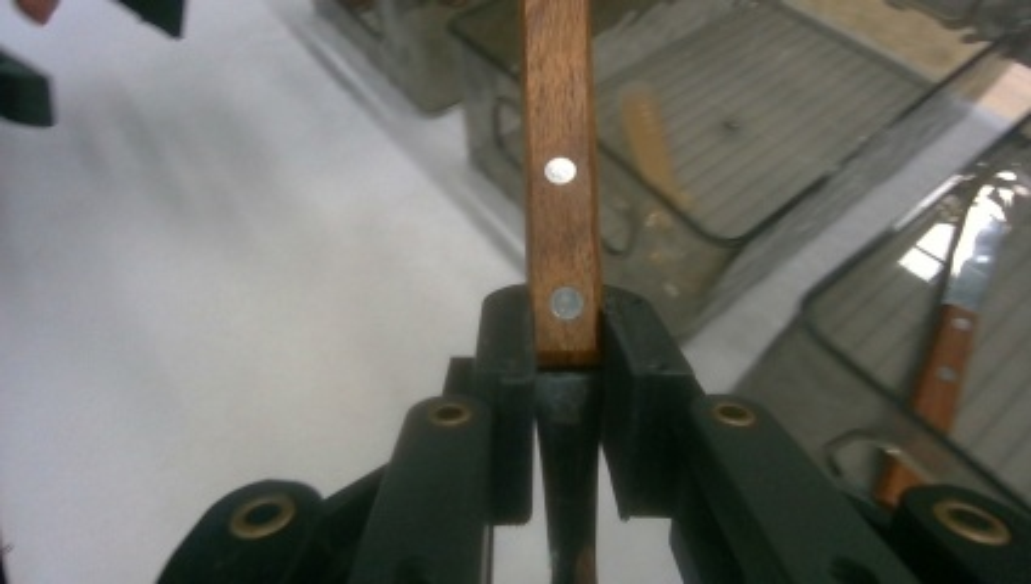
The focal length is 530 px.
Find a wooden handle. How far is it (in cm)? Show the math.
Position in the image: (562, 264)
Edges: (527, 184), (595, 181)
Apparent size = √((595 − 527)² + (184 − 181)²) = 68 px
True size ≈ 1.2 cm
Distance = focal length × true size / apparent size = 530 × 1.2 / 68 = 9.4 cm
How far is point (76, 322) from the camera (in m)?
0.235
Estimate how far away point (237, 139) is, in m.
0.295
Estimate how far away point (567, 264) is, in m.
0.093
